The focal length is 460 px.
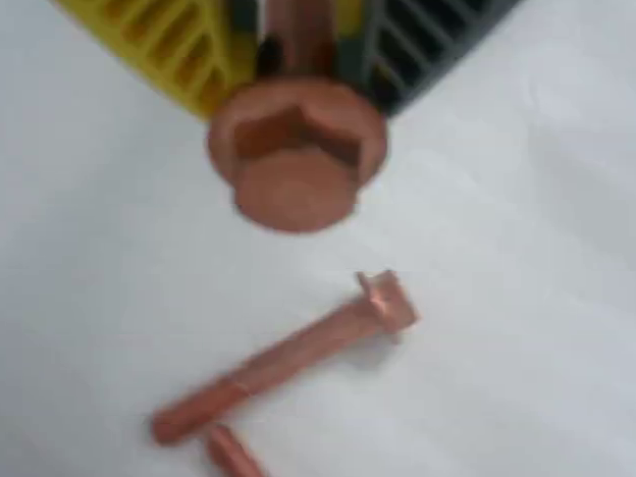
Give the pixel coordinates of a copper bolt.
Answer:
(295, 161)

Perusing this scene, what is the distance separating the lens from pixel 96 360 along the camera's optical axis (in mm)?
264

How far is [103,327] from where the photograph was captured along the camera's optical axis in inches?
10.29

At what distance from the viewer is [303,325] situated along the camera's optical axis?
27.1 centimetres

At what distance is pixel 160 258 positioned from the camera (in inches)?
10.08

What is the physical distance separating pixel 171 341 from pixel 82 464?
0.305 feet

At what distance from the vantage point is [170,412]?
0.27 m

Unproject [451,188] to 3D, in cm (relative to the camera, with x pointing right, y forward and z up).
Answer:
(7.4, 26.1, 2.8)

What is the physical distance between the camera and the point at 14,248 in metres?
0.25

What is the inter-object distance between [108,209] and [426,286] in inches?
7.21

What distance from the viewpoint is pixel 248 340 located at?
0.886ft

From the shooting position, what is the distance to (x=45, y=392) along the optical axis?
0.870 ft

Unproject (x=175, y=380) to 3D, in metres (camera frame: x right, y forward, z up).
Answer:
(-0.083, 0.270, -0.083)

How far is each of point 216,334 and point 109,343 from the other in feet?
0.20

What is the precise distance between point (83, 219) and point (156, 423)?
123mm
